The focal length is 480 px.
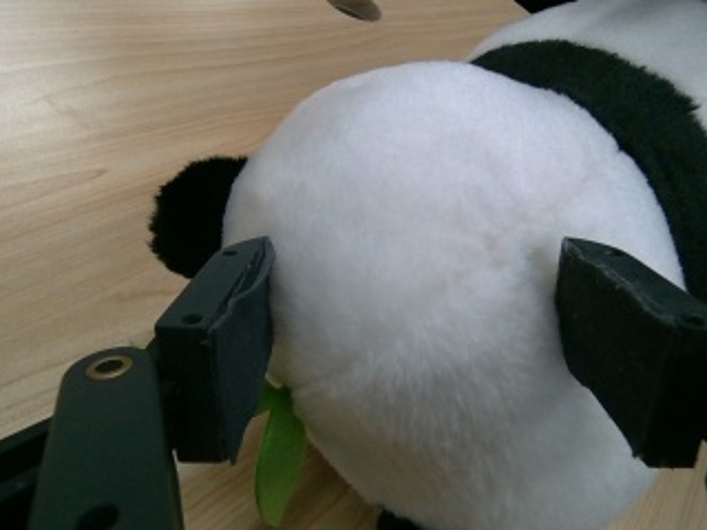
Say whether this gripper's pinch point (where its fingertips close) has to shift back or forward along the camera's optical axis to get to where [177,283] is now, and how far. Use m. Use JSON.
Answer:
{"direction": "forward", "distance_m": 0.066}

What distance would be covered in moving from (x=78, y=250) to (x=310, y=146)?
0.102 metres

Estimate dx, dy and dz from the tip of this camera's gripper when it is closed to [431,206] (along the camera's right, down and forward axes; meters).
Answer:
(0.006, -0.021, 0.001)

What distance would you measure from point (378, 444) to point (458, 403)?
0.023 meters

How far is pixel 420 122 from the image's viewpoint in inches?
4.75

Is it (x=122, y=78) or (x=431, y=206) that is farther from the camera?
(x=122, y=78)

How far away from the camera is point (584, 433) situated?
11.2cm

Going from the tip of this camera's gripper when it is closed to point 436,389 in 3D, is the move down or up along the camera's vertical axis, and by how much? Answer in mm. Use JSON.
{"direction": "down", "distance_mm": 21}

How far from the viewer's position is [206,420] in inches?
2.79

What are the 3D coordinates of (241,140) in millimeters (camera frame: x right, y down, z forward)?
(-55, -62, 238)

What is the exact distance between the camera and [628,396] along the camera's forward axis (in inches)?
2.93

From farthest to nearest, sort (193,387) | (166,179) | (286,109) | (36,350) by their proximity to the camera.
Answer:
(286,109), (166,179), (36,350), (193,387)

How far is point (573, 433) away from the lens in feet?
0.367

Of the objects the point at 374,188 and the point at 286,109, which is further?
the point at 286,109

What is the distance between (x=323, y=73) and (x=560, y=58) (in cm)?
18.5

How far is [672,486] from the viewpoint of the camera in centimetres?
19.9

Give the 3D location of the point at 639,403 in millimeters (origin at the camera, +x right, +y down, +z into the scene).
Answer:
(44, 21, 71)

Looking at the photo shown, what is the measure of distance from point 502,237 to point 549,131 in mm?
34

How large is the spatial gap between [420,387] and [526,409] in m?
0.025

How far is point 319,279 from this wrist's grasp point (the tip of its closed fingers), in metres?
0.021

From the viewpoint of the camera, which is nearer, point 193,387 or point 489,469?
point 193,387

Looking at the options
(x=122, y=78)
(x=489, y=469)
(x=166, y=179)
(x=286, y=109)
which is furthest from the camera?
(x=286, y=109)

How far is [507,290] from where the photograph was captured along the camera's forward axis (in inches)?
4.38

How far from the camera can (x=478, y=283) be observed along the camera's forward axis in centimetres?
11.1

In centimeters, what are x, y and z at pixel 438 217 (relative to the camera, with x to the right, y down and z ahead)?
(2.0, -1.1, 11.3)

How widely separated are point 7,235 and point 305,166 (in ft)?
0.385

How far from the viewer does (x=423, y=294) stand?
0.110 metres
